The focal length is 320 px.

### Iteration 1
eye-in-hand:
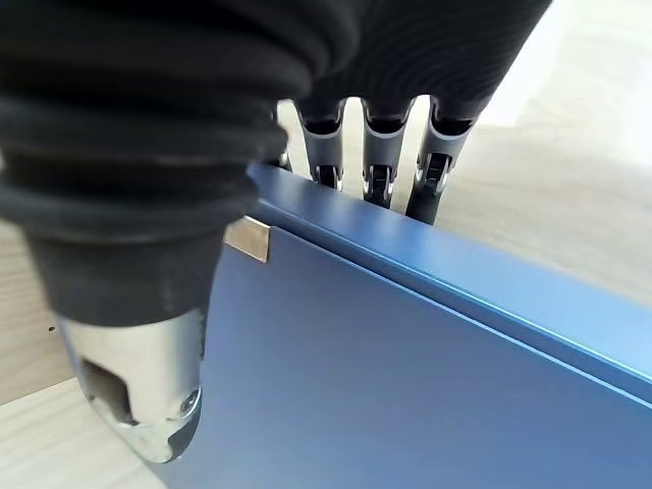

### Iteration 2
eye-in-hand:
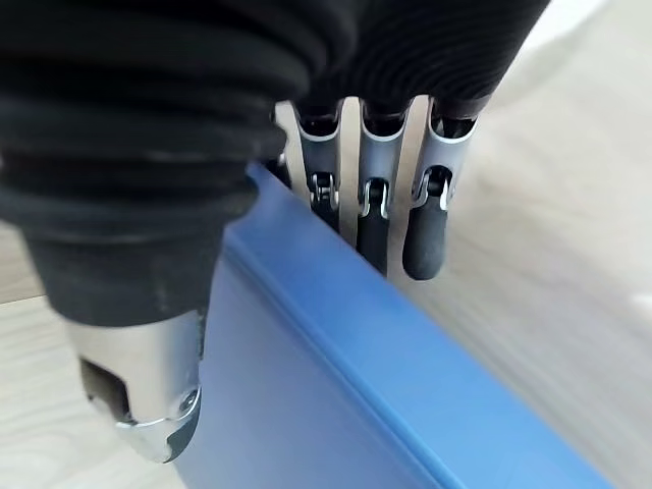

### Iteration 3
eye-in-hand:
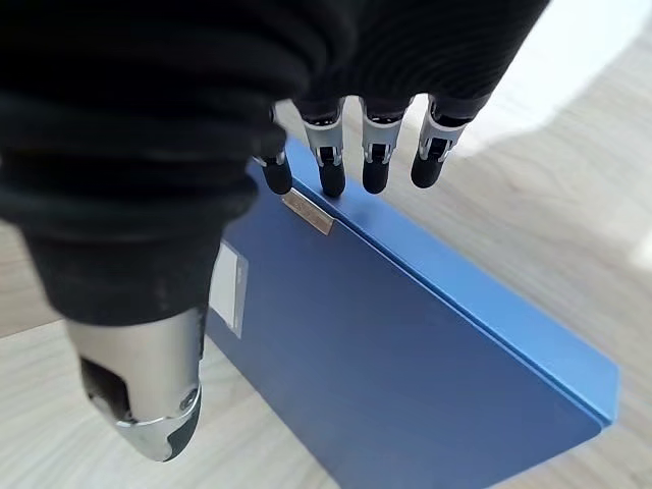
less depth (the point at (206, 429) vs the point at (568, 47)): the point at (568, 47)
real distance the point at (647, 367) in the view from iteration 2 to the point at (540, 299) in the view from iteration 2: 1.8 inches
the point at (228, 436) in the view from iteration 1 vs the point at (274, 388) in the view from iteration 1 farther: the point at (228, 436) in the view from iteration 1
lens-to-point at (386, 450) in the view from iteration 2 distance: 3.2 inches
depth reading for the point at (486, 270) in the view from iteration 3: 8.9 inches
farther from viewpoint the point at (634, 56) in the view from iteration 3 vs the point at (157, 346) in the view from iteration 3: the point at (634, 56) in the view from iteration 3
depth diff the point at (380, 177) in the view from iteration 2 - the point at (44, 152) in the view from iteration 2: 3.6 inches
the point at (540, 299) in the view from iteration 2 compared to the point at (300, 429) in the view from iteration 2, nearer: the point at (300, 429) in the view from iteration 2
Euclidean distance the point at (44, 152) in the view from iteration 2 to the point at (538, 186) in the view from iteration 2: 6.6 inches
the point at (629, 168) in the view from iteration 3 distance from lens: 6.6 inches
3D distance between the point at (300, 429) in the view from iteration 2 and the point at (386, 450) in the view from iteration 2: 1.3 inches
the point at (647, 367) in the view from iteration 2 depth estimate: 5.2 inches
